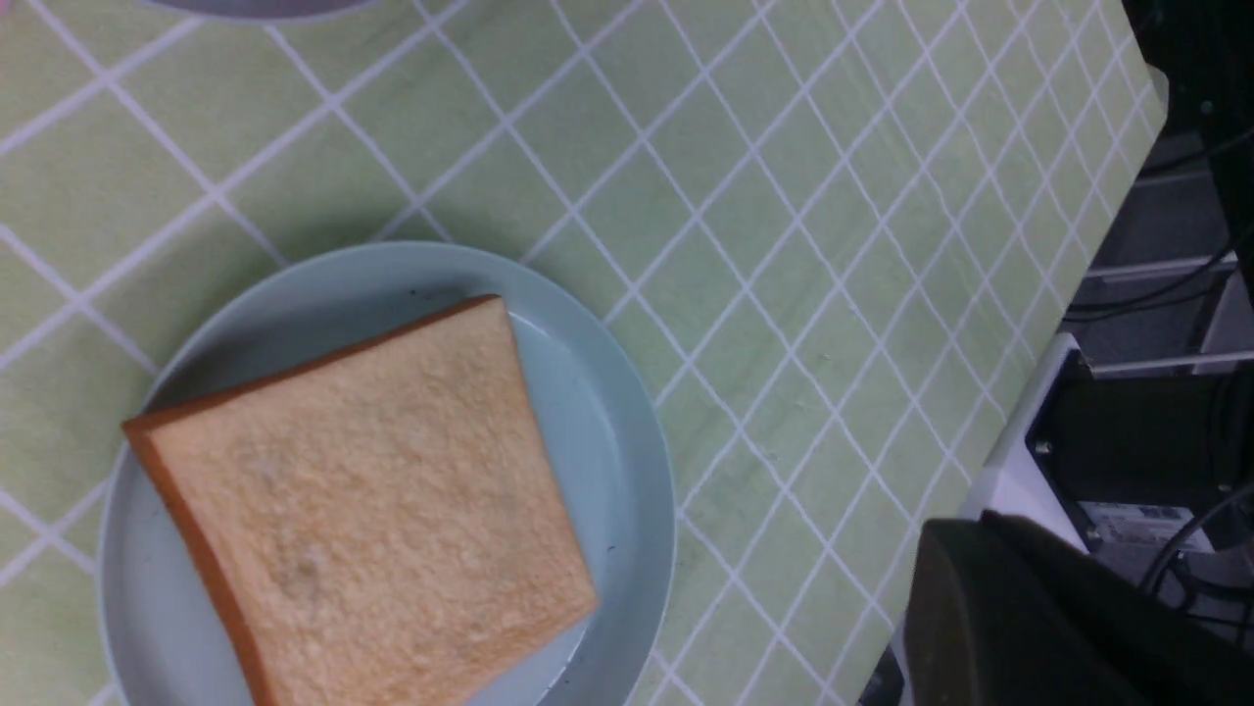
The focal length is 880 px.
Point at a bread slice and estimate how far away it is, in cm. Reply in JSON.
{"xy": [350, 474], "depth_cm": 25.1}
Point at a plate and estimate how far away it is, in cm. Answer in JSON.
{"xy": [367, 287], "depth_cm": 28.2}
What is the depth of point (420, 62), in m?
0.307
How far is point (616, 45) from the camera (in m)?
0.358
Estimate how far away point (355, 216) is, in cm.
29.0
